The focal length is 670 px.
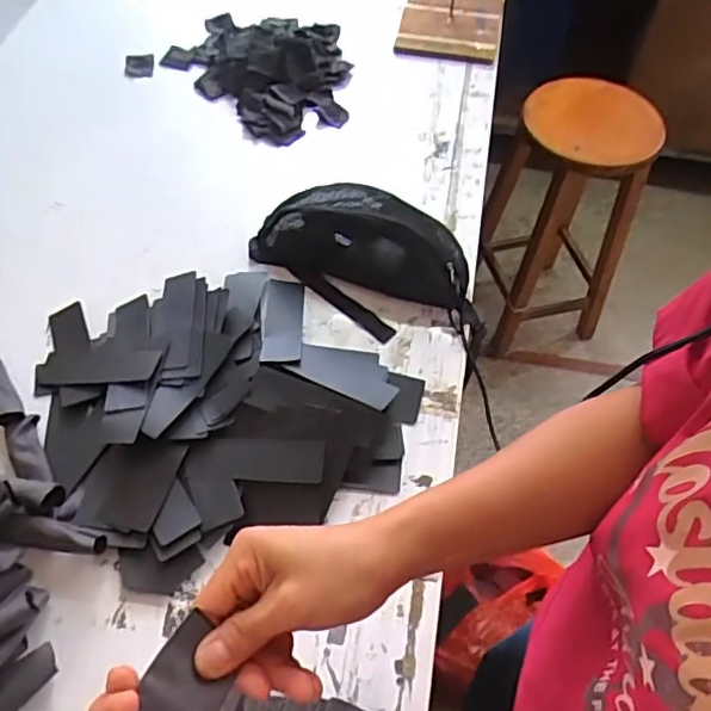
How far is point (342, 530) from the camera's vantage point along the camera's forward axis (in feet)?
1.276

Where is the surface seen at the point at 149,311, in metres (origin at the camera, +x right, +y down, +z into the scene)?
(-0.261, -0.055, 0.846)

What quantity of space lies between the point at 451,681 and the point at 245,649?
0.985 m

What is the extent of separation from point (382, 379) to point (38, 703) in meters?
0.464

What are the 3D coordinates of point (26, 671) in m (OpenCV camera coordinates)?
(-0.296, 0.284, 0.600)

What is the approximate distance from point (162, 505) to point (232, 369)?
0.580ft

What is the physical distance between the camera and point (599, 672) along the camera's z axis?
1.271 ft

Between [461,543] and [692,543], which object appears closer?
[692,543]

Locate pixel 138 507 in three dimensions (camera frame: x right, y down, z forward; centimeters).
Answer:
(-22.6, 15.9, 69.6)

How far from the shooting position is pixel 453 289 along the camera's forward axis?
0.864 metres

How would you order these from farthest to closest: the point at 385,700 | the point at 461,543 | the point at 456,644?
the point at 456,644, the point at 385,700, the point at 461,543

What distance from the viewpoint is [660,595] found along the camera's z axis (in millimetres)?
316

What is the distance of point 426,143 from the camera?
107.1 centimetres

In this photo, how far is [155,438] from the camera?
0.728 metres

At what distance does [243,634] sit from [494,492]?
0.551 ft

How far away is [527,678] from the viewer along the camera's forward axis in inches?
19.81

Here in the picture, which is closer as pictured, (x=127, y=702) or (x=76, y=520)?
(x=127, y=702)

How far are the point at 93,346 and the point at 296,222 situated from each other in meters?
0.305

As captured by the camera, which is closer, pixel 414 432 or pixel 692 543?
pixel 692 543

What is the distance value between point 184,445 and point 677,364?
51.2 cm

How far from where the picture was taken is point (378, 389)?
765 millimetres

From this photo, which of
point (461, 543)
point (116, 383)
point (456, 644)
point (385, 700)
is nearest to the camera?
point (461, 543)

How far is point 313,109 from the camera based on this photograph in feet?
3.582
